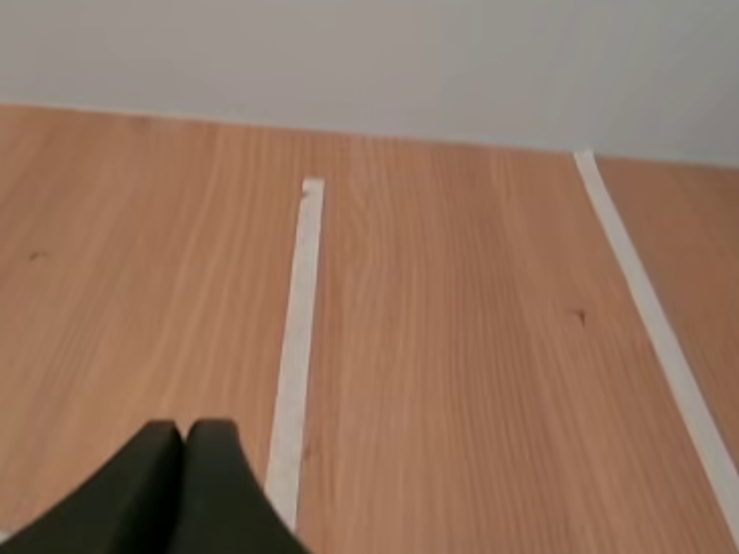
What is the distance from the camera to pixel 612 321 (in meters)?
0.379

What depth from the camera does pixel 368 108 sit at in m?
0.479

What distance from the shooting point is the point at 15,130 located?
0.448 m

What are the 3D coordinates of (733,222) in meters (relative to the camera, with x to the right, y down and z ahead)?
(0.200, -0.031, 0.456)

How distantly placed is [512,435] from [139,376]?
15.0 cm

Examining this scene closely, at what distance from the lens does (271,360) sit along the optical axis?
331 millimetres

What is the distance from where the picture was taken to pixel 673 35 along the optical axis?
1.485 feet

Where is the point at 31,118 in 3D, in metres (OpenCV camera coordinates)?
(-0.208, -0.098, 0.461)

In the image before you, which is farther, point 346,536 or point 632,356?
point 632,356

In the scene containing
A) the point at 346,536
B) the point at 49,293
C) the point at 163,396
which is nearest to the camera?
the point at 346,536

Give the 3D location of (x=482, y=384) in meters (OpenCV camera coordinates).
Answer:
(0.046, 0.044, 0.337)

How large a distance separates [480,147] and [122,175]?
21.7cm

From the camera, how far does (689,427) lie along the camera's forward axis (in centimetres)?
33.3

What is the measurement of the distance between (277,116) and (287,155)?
1.45 inches

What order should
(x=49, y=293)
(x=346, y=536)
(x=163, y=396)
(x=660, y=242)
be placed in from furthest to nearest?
(x=660, y=242), (x=49, y=293), (x=163, y=396), (x=346, y=536)

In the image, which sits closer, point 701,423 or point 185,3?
point 701,423

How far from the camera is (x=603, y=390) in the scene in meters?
0.343

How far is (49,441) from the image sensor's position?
28.4cm

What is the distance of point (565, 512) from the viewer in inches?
11.52

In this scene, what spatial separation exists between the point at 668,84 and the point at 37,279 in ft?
1.198

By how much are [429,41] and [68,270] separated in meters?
0.240

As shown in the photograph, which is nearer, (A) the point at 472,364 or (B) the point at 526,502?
(B) the point at 526,502

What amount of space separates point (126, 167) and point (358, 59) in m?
0.148
